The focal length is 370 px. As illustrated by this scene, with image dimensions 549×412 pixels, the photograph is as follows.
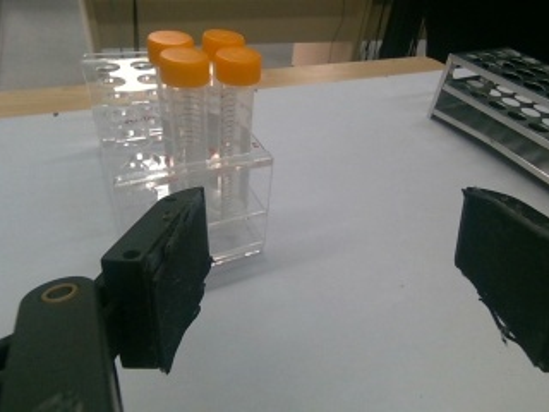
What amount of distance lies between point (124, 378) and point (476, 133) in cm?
37.3

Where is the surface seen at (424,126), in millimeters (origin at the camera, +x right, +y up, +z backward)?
(166, 88, -403)

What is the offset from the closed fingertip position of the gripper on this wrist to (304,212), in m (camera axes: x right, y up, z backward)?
(0.007, -0.002, -0.163)

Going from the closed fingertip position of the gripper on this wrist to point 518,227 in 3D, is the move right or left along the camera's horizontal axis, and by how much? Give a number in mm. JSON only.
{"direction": "right", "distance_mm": 36}

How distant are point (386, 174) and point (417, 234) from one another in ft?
0.243

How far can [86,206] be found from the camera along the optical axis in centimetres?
25.9

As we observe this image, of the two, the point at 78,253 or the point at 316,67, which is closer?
the point at 78,253

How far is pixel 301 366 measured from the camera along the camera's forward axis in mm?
185

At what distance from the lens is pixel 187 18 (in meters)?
1.410

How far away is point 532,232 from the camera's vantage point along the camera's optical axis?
0.236ft

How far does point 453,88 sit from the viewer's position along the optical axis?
15.05 inches

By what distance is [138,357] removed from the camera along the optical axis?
0.072 metres

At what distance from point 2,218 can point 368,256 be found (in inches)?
9.28

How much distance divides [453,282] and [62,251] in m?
0.244

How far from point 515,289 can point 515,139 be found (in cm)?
34.5

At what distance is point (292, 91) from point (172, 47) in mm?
279

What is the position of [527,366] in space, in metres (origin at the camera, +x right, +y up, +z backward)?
(0.139, -0.088, -0.195)

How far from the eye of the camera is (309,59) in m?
2.144

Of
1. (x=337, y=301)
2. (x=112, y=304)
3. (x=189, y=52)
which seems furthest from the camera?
(x=337, y=301)

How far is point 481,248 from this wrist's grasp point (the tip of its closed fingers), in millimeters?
42

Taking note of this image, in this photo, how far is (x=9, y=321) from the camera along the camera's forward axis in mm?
190

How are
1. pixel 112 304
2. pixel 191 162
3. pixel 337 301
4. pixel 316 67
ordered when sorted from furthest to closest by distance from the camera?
pixel 316 67 > pixel 337 301 > pixel 191 162 > pixel 112 304

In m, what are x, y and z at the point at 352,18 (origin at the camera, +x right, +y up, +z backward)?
(0.354, 0.848, -1.658)

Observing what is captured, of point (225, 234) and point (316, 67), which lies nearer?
point (225, 234)

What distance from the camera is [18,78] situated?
6.041ft

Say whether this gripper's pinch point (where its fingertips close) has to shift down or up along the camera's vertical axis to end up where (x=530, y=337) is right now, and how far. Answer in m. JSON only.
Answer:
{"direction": "down", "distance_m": 0.025}

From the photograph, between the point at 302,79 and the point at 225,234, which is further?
the point at 302,79
